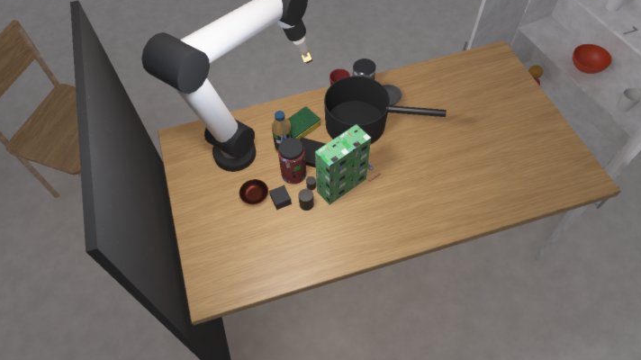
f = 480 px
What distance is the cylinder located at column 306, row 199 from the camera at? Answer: The cylinder located at column 306, row 199 lies at roughly 4.5 feet from the camera.
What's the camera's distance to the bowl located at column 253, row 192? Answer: Measured from the camera, the bowl located at column 253, row 192 is 4.7 feet away.
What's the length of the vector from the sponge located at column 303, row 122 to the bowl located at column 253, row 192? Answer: The bowl located at column 253, row 192 lies at a distance from the sponge located at column 303, row 122 of about 0.9 feet.
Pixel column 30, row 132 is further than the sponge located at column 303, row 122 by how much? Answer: From the viewpoint, pixel column 30, row 132 is farther than the sponge located at column 303, row 122 by approximately 2.1 feet.
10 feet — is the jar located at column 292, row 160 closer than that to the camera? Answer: Yes
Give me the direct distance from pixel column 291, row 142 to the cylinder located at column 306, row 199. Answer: In the real scene, pixel column 291, row 142 and the cylinder located at column 306, row 199 are separated by 0.5 feet, point to point.
